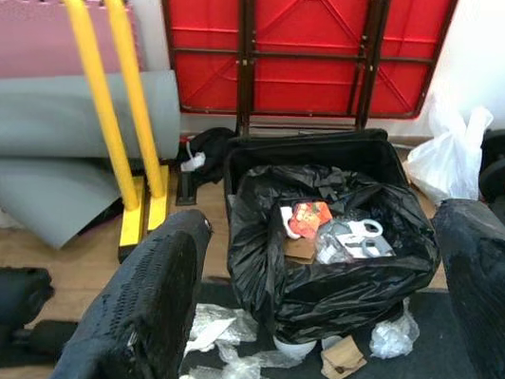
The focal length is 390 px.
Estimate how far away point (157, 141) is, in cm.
105.4
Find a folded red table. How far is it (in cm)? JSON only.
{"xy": [311, 20], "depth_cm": 109.6}
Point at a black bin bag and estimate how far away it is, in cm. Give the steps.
Pixel: (326, 244)
Endpoints: (323, 135), (339, 333)
Apparent span = √((339 − 323)² + (333 − 135)²) = 199 px
Real span ≈ 48.1 cm
Depth = focal length × real span / apparent span = 390 × 48.1 / 199 = 94.3 cm
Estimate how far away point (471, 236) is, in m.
0.08
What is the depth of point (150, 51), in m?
1.16
